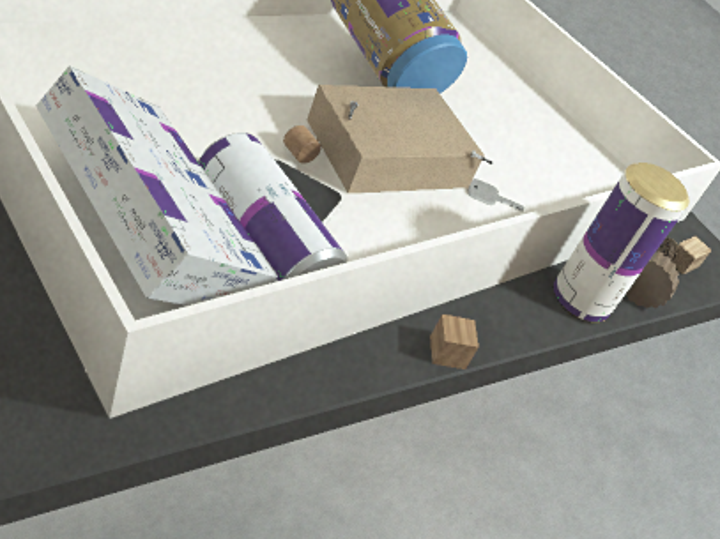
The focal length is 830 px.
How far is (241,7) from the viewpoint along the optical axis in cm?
83.3

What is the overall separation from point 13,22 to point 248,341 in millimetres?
395

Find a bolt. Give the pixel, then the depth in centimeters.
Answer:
[657, 278], 68.5 centimeters

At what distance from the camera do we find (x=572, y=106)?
0.906 meters

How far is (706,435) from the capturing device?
152.3 centimetres

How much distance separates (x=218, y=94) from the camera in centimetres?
73.5

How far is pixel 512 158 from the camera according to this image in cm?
81.0

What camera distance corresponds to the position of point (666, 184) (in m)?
0.600

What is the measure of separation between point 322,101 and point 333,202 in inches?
4.16

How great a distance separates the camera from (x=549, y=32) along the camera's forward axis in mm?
907

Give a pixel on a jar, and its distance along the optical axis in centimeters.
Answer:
(398, 23), 74.3 centimeters

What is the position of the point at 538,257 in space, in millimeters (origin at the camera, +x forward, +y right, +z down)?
(682, 148, -11)

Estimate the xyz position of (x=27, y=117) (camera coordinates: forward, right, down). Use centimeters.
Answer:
(64.0, -24.8, -11.6)

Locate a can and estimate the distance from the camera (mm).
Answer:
(269, 207), 575 mm

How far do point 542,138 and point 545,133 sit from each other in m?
0.014

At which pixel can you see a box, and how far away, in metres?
[393,138], 0.697 metres

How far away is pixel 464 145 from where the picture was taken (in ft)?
2.372
